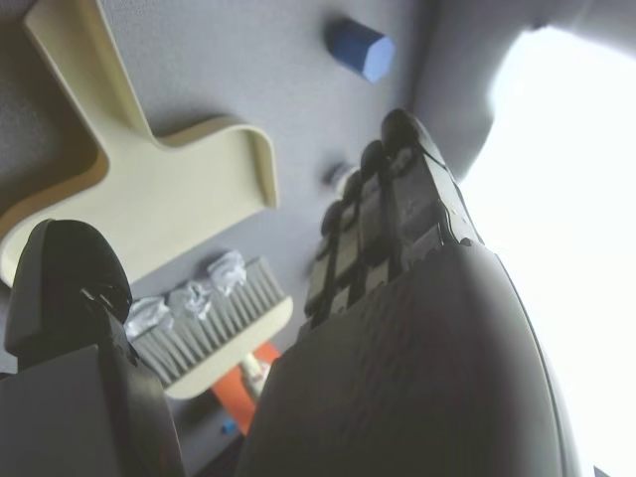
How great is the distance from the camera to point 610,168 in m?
0.267

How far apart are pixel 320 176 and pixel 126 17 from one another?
218 mm

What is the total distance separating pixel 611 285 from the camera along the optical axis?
1.118 ft

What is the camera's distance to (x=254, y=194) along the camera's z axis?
0.289 m

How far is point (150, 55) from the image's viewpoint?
0.167 metres

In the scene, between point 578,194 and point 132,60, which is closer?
point 132,60

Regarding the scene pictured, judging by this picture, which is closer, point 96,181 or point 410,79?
point 96,181

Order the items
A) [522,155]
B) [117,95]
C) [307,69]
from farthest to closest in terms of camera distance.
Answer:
[522,155], [307,69], [117,95]

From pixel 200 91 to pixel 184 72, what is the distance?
0.60 inches

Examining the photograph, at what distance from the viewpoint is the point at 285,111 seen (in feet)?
0.854

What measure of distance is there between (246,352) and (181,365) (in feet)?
0.233

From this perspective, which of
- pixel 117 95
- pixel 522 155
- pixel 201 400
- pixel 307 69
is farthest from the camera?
pixel 201 400

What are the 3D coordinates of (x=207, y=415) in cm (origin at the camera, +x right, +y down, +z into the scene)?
(-23.2, 28.3, 56.9)

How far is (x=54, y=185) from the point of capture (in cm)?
16.9

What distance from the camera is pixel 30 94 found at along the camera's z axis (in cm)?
14.1

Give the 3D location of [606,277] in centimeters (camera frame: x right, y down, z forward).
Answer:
(27.8, 2.5, 33.8)

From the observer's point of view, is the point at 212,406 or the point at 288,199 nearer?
the point at 288,199

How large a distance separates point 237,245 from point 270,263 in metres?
0.074

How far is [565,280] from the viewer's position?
15.18 inches

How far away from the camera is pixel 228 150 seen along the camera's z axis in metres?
0.239

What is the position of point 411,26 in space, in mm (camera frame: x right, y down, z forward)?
(66, -211, 302)

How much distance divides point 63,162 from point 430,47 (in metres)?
0.337

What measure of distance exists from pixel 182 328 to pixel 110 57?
0.803ft
